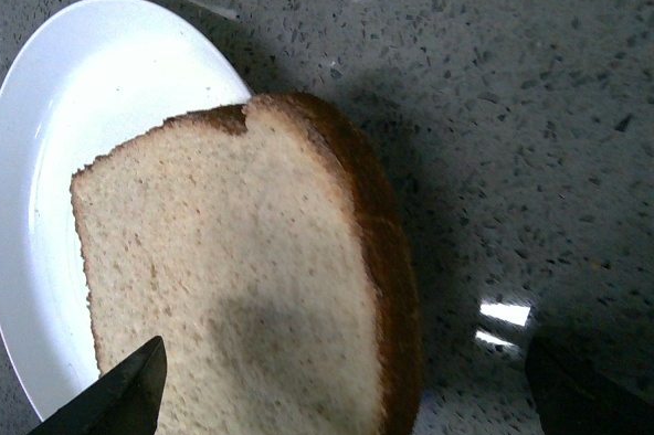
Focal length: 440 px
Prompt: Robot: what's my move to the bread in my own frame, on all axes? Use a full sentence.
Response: Along the gripper's own axes, the bread is offset from the fingertips by 2.2 centimetres left, 2.0 centimetres up and 1.6 centimetres forward.

